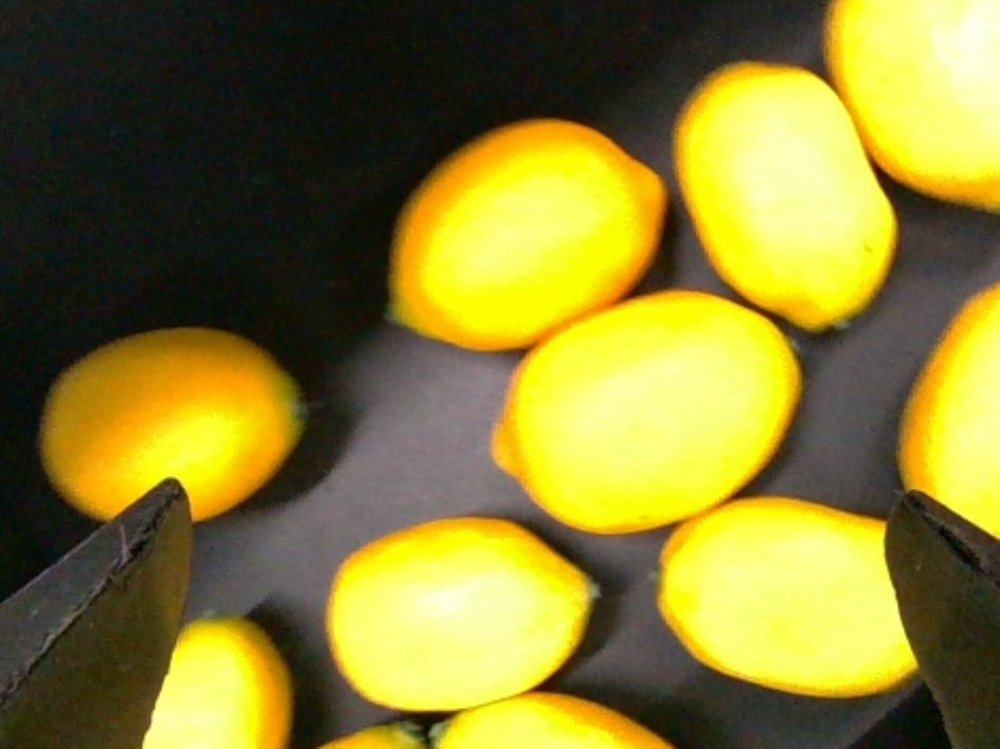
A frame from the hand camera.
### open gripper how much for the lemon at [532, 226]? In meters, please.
0.060 meters.

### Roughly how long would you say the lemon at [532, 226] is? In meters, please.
0.084 meters.

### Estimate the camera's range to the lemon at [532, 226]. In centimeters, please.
23.2 centimeters.

